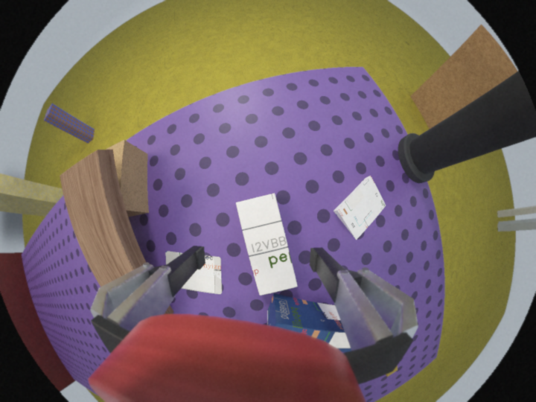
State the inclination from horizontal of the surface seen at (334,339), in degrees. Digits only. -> 0
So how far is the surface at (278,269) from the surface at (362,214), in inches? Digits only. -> 5.3
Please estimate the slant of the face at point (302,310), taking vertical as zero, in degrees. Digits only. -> 0
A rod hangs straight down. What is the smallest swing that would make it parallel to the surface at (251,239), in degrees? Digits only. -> 90
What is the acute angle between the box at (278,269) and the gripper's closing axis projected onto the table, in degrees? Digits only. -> 76
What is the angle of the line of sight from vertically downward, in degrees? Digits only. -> 7
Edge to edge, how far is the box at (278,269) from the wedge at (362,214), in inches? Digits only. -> 2.9
